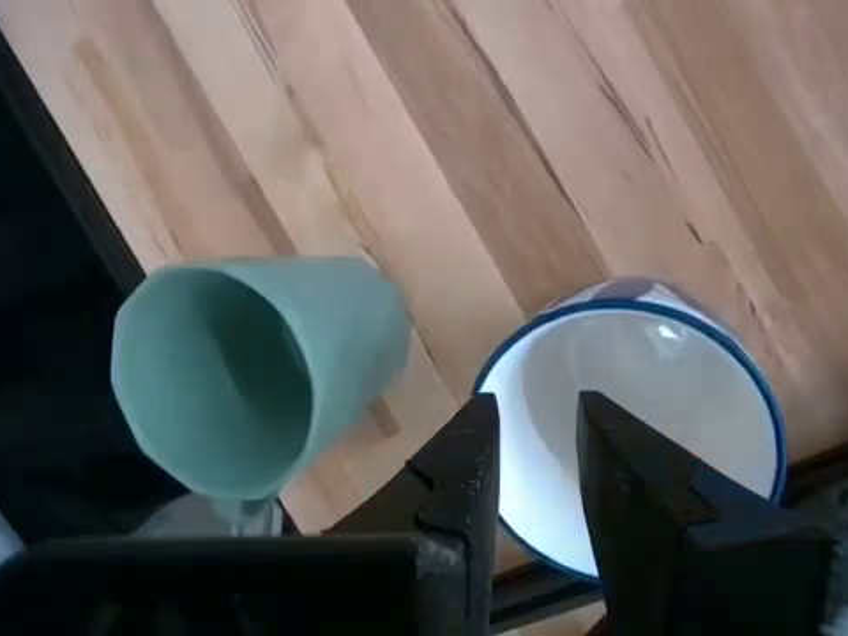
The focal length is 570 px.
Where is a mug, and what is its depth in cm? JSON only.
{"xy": [260, 341], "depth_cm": 27.5}
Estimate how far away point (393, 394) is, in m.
0.293
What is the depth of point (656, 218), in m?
0.239
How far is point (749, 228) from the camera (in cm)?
23.0
